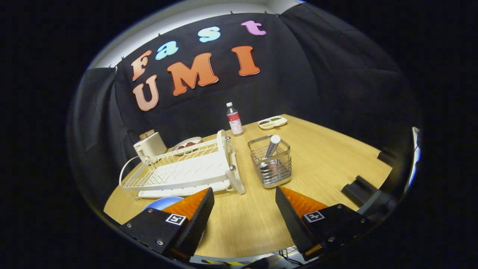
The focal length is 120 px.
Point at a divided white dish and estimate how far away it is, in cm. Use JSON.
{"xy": [272, 122], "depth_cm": 61.9}
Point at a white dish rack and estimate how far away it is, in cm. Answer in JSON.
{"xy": [186, 170], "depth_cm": 41.7}
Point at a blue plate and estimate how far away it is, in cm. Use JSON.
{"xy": [161, 203], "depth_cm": 24.5}
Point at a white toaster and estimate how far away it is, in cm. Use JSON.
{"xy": [150, 145], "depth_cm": 56.7}
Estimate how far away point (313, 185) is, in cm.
22.2
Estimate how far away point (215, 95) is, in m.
0.77
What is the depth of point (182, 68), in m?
0.67
